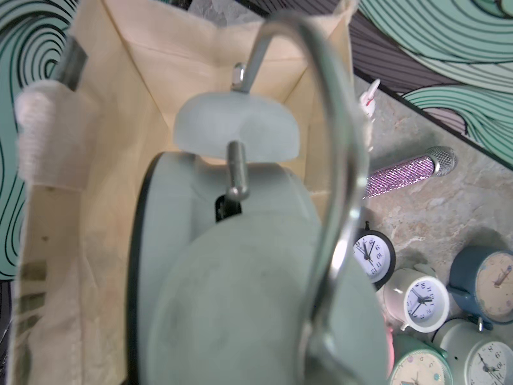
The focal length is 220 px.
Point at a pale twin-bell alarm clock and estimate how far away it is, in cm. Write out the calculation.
Location: (416, 295)
Opposite edges: (393, 317), (440, 282)
Span in the image = √((440 − 393)² + (317 − 282)²) = 59 px
Real span ≈ 9.4 cm
Distance = focal length × real span / span in the image = 220 × 9.4 / 59 = 35.1 cm
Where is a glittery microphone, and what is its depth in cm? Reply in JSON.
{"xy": [437, 162], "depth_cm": 36.0}
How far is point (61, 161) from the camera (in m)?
0.094
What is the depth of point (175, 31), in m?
0.107
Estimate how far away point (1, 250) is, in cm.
27.1
